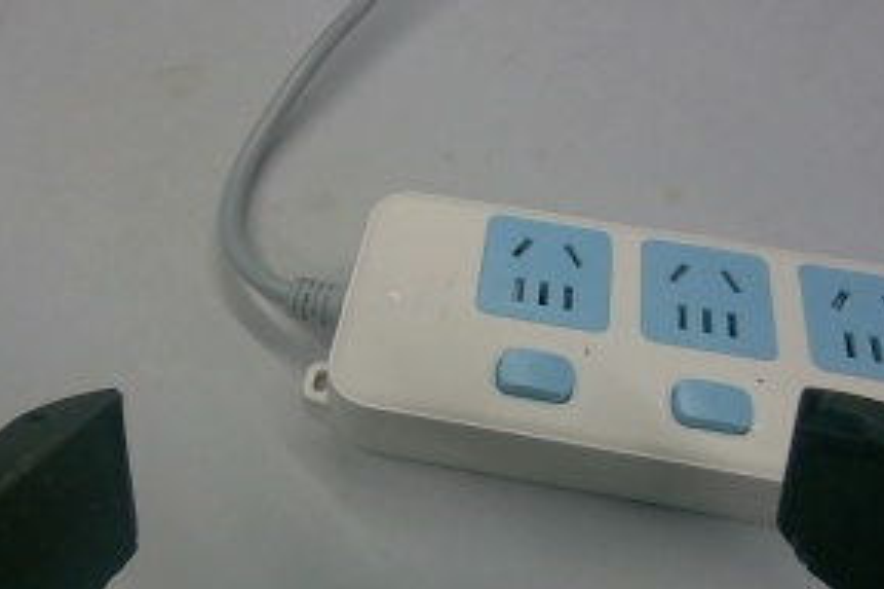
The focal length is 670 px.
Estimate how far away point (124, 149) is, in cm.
24.4
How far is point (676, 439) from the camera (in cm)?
15.6
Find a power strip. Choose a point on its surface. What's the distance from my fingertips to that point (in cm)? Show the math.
Where the fingertips would meet: pixel (449, 408), depth ~ 11.2 cm
Power strip: pixel (589, 356), depth ~ 16.6 cm
Forward = object depth - fingertip depth = 16.6 - 11.2 = 5.4 cm
Right of the fingertips ~ 3.9 cm
Down from the fingertips ~ -1.0 cm
Total distance = sqrt(forward**2 + right**2 + down**2) = sqrt(5.4**2 + 3.9**2 + (-1.0)**2) = 6.7 cm
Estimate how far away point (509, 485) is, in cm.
18.1
